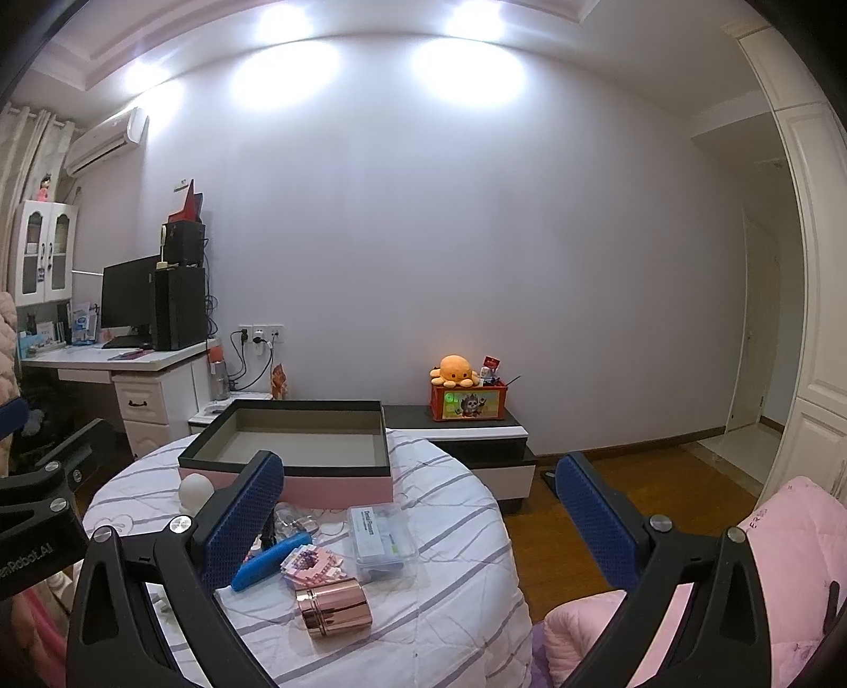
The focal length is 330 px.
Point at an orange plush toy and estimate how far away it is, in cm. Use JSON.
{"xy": [454, 371], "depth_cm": 139.1}
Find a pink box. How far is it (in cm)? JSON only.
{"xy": [331, 447], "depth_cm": 50.6}
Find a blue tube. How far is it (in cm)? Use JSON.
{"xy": [260, 567], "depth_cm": 23.3}
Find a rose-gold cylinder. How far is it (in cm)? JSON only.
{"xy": [333, 607], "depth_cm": 18.6}
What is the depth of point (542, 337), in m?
1.604
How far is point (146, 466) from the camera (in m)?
0.362
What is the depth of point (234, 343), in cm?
146.5
